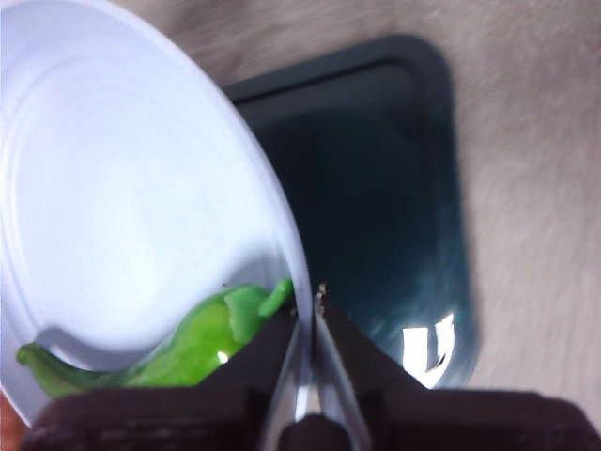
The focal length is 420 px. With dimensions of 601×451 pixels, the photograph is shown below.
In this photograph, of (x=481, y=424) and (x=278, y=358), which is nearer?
(x=481, y=424)

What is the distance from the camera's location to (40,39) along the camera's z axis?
149 mm

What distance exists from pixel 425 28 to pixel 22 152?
18.3 centimetres

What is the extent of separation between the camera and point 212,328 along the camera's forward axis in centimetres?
13.8

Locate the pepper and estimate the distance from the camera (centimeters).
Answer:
[179,353], 14.4 centimeters

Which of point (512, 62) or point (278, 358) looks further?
point (512, 62)

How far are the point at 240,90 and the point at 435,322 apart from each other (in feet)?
0.508

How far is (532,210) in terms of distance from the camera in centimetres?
17.9

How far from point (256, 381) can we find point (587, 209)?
0.509 ft

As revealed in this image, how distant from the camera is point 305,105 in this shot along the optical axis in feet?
0.705

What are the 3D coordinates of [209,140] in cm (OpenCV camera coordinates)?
(-3.2, -2.8, 13.9)

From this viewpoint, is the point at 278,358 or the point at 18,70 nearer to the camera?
the point at 278,358

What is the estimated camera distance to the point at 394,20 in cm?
19.7

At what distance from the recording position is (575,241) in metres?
0.173

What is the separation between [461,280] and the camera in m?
0.187

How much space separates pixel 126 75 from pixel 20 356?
0.136 m

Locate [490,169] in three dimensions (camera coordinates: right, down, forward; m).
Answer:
(0.079, -0.024, 0.185)

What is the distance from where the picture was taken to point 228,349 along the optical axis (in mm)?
134
